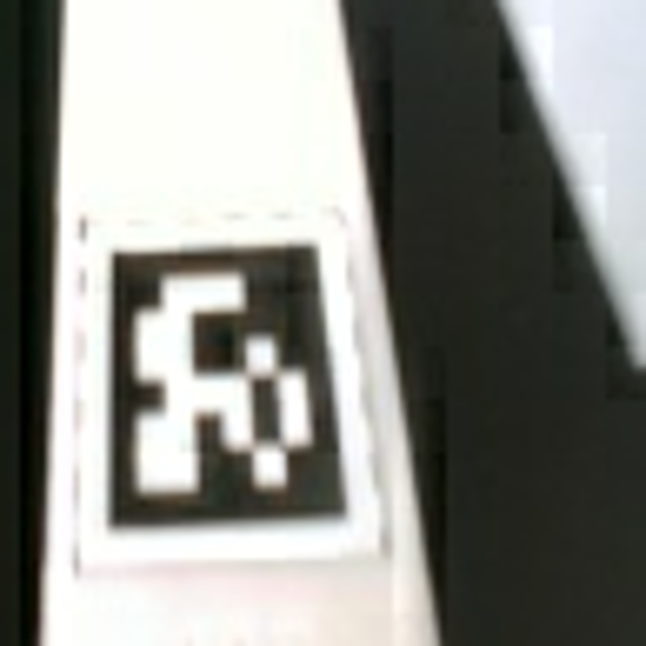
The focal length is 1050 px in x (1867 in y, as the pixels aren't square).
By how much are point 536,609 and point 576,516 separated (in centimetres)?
1.2

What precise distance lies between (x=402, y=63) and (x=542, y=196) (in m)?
0.028

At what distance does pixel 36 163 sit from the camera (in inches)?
6.76

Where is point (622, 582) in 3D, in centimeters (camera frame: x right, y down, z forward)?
(3.9, 2.0, 14.5)

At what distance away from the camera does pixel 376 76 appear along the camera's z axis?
0.613 feet

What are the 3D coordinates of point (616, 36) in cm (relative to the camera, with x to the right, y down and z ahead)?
(5.1, -2.8, 19.5)

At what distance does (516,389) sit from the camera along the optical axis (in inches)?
6.23

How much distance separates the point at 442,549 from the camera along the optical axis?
0.476 ft

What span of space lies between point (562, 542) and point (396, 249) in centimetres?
3.8

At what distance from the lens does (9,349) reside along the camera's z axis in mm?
154

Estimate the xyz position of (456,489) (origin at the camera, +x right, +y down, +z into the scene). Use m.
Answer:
(0.018, 0.013, 0.149)

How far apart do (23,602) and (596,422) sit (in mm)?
82

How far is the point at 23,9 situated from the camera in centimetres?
18.9

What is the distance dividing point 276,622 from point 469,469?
75 mm

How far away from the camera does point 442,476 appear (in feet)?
0.493

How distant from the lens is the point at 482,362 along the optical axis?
0.160m

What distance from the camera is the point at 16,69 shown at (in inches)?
7.14
